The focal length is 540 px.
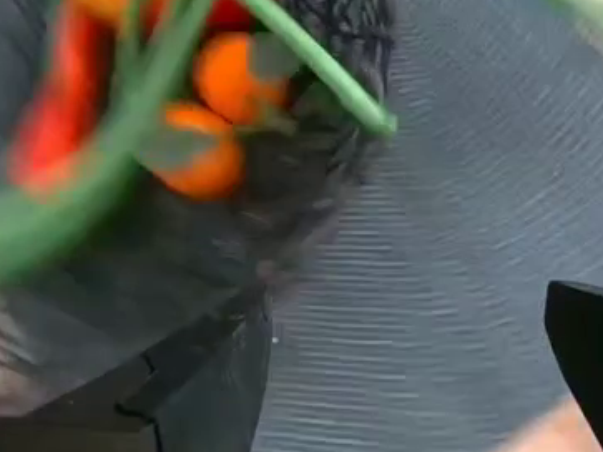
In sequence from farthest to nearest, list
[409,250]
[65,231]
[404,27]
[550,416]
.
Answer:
[65,231], [404,27], [409,250], [550,416]

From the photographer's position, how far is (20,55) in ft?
1.197

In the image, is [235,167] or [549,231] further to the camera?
[235,167]

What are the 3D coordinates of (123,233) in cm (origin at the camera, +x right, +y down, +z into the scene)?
(-10.0, 0.4, 31.9)

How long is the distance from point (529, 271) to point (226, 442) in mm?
195

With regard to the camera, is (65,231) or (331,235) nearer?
(331,235)

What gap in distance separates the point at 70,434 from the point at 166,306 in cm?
24.9

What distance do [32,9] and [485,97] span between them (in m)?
0.299

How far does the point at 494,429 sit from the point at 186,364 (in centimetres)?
20.3

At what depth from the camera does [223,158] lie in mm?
273

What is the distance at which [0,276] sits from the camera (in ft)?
1.121

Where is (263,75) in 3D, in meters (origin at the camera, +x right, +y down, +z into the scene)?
(-0.017, -0.071, 0.255)

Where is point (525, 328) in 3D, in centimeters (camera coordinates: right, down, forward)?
(10.2, 4.7, 23.6)

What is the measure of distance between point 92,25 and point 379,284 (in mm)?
226

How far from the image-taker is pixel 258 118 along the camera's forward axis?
27.2 centimetres

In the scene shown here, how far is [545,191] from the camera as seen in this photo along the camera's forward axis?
24.7 centimetres

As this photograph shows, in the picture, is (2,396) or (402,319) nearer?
(402,319)

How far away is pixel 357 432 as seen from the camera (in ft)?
0.824

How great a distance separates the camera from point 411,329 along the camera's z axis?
9.95 inches

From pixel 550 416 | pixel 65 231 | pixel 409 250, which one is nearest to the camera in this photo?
pixel 550 416

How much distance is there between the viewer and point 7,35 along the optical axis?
1.224 feet

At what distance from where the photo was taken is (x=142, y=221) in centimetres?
31.7
